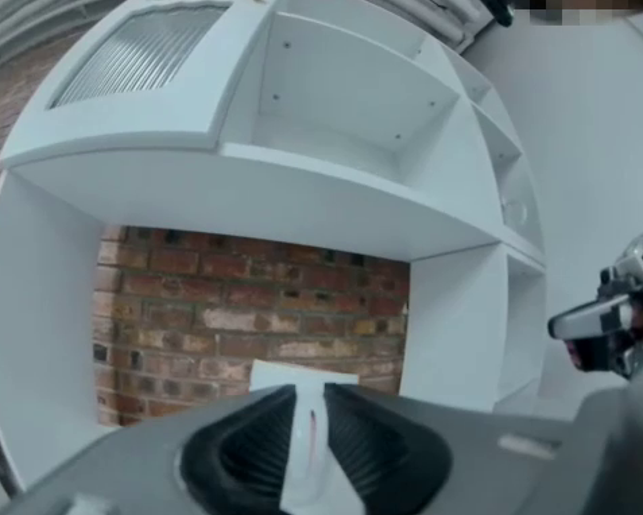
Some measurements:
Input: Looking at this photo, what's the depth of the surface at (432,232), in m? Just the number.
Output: 0.299
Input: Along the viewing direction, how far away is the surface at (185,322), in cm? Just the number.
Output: 37.2
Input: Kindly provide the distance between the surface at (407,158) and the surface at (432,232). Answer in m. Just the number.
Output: 0.312
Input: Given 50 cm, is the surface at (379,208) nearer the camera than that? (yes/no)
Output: yes
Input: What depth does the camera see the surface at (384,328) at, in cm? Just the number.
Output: 54.0
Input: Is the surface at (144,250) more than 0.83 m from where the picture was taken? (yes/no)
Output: no
